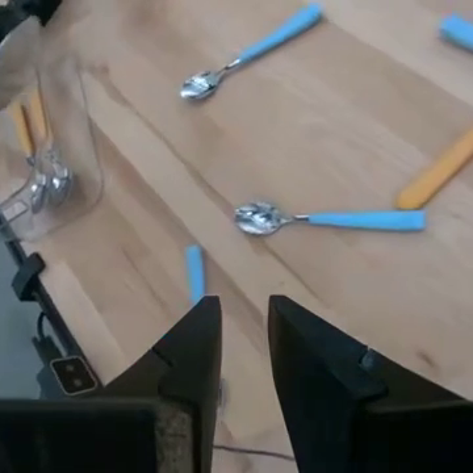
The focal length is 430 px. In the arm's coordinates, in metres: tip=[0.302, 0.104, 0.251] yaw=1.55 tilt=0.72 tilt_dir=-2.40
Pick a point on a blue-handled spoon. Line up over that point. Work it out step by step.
Blue-handled spoon: at (201, 84)
Where the gripper would land: (387, 304)
Gap right in the picture ≈ -0.164 m
Gap up in the picture ≈ 0.221 m
Picture right, in the arm's axes = (cos(yaw), sin(yaw)) = (cos(1.55), sin(1.55)) = (0.021, 1.000)
Picture up, in the arm's axes = (-sin(yaw), cos(yaw)) = (-1.000, 0.021)
Move = gap right × picture right + gap up × picture up = -0.164 × (0.021, 1.000) + 0.221 × (-1.000, 0.021) = (-0.224, -0.159) m
New position = tip + move = (0.302, 0.104) + (-0.224, -0.159) = (0.078, -0.055) m
Distance to move = √((-0.224)² + (-0.159)²) = 0.275 m
Lined up to begin with (within 0.02 m)? 0.275 ≥ 0.02, so no
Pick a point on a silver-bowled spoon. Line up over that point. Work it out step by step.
Silver-bowled spoon: at (259, 218)
Where the gripper would land: (387, 304)
Gap right in the picture ≈ -0.104 m
Gap up in the picture ≈ 0.076 m
Picture right, in the arm's axes = (cos(yaw), sin(yaw)) = (cos(1.55), sin(1.55)) = (0.021, 1.000)
Picture up, in the arm's axes = (-sin(yaw), cos(yaw)) = (-1.000, 0.021)
Move = gap right × picture right + gap up × picture up = -0.104 × (0.021, 1.000) + 0.076 × (-1.000, 0.021) = (-0.078, -0.102) m
New position = tip + move = (0.302, 0.104) + (-0.078, -0.102) = (0.224, 0.002) m
Distance to move = √((-0.078)² + (-0.102)²) = 0.128 m
Lined up to begin with (within 0.02 m)? 0.128 ≥ 0.02, so no
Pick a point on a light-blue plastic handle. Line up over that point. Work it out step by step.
Light-blue plastic handle: at (460, 32)
Where the gripper would land: (387, 304)
Gap right in the picture ≈ 0.064 m
Gap up in the picture ≈ 0.209 m
Picture right, in the arm's axes = (cos(yaw), sin(yaw)) = (cos(1.55), sin(1.55)) = (0.021, 1.000)
Picture up, in the arm's axes = (-sin(yaw), cos(yaw)) = (-1.000, 0.021)
Move = gap right × picture right + gap up × picture up = 0.064 × (0.021, 1.000) + 0.209 × (-1.000, 0.021) = (-0.208, 0.068) m
New position = tip + move = (0.302, 0.104) + (-0.208, 0.068) = (0.094, 0.172) m
Distance to move = √((-0.208)² + 0.068²) = 0.219 m
Lined up to begin with (within 0.02 m)? 0.219 ≥ 0.02, so no
